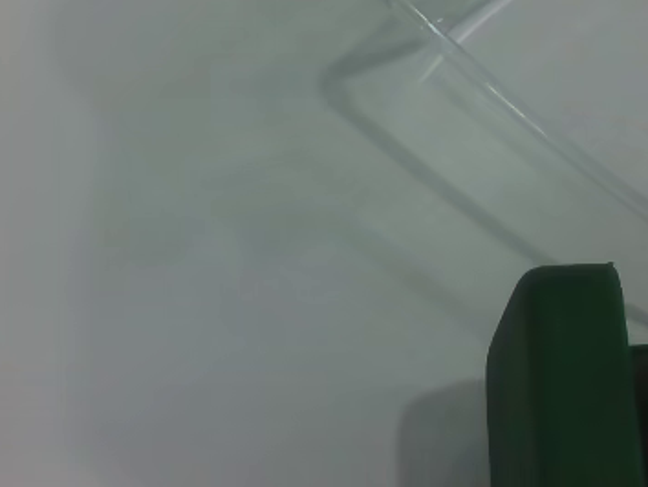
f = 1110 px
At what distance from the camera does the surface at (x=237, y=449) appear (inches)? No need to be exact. 11 in.
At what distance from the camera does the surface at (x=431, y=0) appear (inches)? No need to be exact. 12 in.
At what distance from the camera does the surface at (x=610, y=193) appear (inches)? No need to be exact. 11 in.
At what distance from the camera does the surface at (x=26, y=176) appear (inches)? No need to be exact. 12 in.
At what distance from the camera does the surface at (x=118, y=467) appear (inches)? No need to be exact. 11 in.
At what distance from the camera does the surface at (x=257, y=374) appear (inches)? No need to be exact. 11 in.
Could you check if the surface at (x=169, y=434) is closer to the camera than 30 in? Yes.
